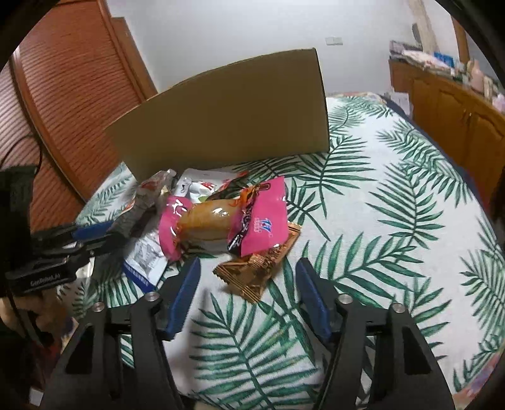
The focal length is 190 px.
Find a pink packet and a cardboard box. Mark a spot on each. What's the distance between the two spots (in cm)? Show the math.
Pink packet: pixel (258, 228), depth: about 13.1 cm
Cardboard box: pixel (262, 107), depth: about 18.3 cm
Difference across the image: about 12.0 cm
Depth difference = 18.3 - 13.1 = 5.2 cm
Distance = sqrt(difference across the image^2 + depth difference^2) = sqrt(12.0^2 + 5.2^2) = 13.1 cm
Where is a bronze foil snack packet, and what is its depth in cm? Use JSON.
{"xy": [248, 273], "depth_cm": 12.3}
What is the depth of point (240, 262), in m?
0.13
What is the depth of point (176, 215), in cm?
16.4
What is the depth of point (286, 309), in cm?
11.1
